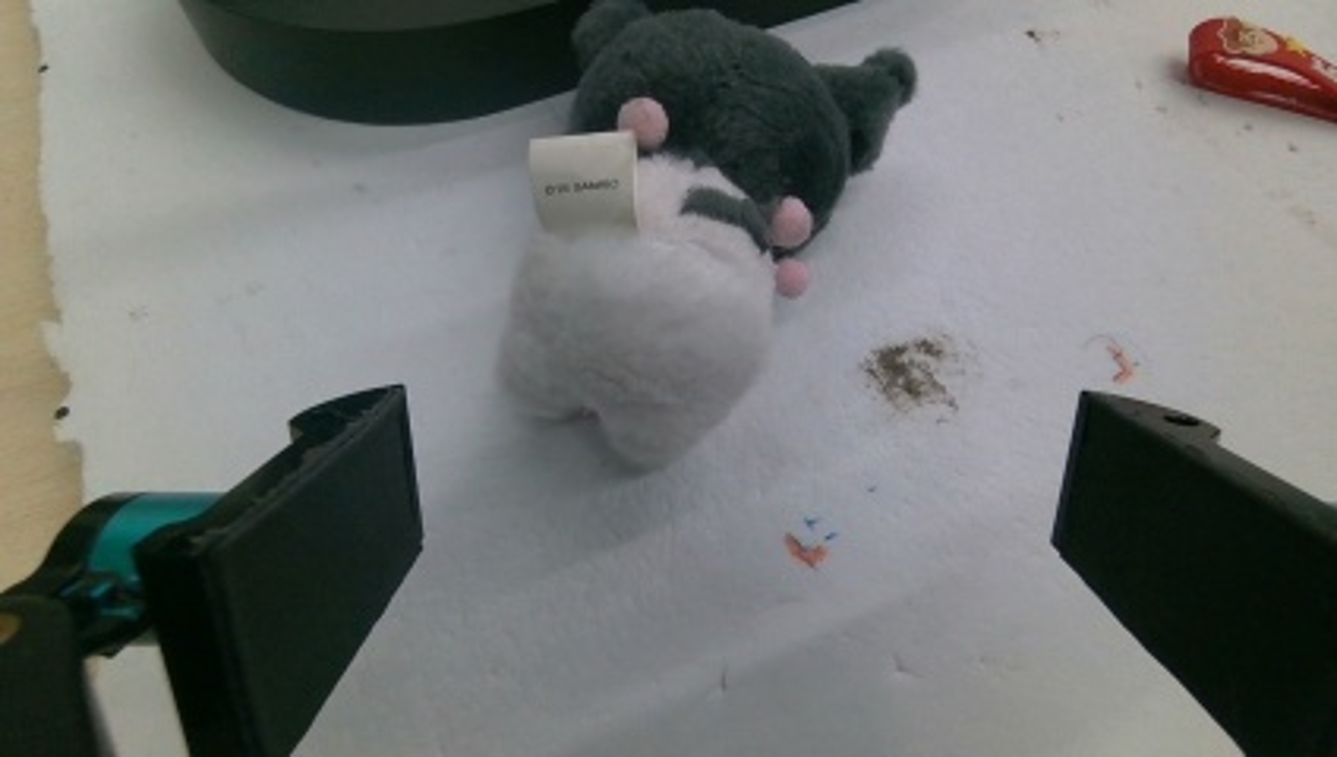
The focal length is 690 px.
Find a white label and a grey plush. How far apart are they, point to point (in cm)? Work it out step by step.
White label: pixel (581, 165), depth ≈ 11.0 cm
Grey plush: pixel (783, 118), depth ≈ 13.8 cm
Gap across the image ≈ 4.2 cm
Depth gap = 13.8 - 11.0 = 2.8 cm
Distance = √(gap across the image² + depth gap²) = √(4.2² + 2.8²) = 5.0 cm
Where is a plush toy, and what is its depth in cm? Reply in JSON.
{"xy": [638, 329], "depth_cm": 11.0}
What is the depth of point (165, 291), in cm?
16.7
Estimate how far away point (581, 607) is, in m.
0.135
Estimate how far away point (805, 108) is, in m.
0.141
